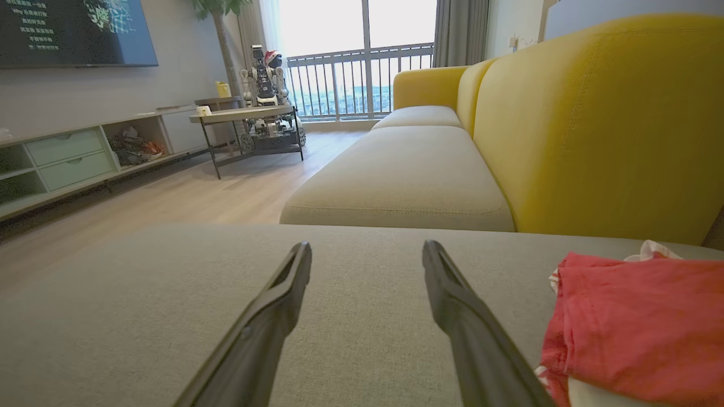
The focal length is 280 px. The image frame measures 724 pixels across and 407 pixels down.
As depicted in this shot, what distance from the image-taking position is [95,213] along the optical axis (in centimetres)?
171.8

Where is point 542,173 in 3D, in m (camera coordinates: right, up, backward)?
(0.346, 0.102, -0.533)

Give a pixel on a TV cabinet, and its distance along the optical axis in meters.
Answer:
(68, 159), 1.672 meters

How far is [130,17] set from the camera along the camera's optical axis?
2.207 m

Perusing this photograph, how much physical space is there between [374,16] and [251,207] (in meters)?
3.217

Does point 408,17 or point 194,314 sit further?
point 408,17

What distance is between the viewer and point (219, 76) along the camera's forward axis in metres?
3.177

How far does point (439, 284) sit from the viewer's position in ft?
0.292

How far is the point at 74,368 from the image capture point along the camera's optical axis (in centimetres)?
25.4

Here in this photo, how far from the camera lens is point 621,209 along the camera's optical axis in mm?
485

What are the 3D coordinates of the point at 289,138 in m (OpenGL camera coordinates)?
(-0.775, 0.937, -2.949)

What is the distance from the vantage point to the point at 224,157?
278.3 centimetres

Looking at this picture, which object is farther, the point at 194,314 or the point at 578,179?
the point at 578,179

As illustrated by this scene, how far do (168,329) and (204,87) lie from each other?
3.520 meters

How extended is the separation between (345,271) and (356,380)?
5.75 inches

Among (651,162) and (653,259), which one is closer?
(653,259)

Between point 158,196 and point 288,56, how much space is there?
3.004 meters

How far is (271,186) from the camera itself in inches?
76.40
